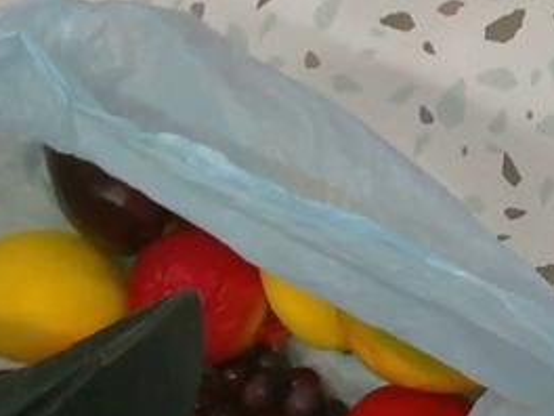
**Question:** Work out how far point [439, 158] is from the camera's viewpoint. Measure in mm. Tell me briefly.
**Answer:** Around 419 millimeters.

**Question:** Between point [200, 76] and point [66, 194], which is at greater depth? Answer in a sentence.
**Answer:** That would be point [66, 194].

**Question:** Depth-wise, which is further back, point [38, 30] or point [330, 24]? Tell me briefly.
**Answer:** Point [330, 24].

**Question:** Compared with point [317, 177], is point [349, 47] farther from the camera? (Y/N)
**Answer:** Y

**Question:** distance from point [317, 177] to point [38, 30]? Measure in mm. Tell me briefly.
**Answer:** Around 115 millimeters, point to point.

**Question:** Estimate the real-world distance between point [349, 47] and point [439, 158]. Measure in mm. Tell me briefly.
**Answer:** Estimated: 82 millimeters.

